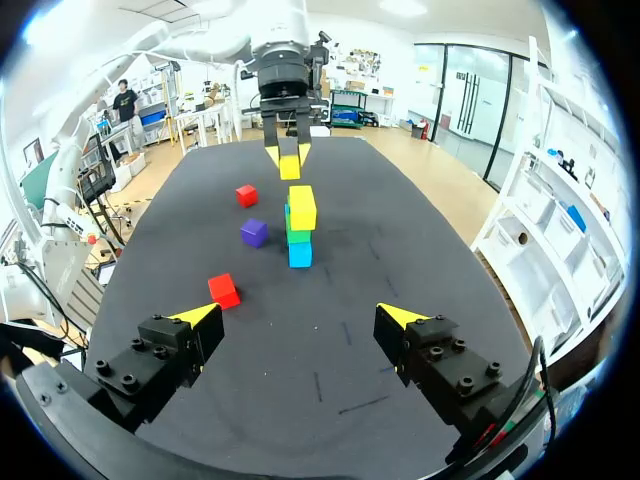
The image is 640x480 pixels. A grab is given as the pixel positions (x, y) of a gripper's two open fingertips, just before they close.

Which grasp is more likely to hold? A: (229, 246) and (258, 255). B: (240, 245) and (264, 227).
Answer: B

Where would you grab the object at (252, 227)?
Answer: [[232, 248], [274, 224]]

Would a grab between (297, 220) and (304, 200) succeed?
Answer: No

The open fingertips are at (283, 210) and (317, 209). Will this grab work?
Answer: Yes

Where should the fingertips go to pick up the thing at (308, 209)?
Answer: [[282, 219], [321, 218]]

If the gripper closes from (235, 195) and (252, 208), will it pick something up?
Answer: Yes

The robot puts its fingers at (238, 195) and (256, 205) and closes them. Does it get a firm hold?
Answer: Yes

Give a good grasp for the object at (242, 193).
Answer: [[233, 204], [261, 195]]

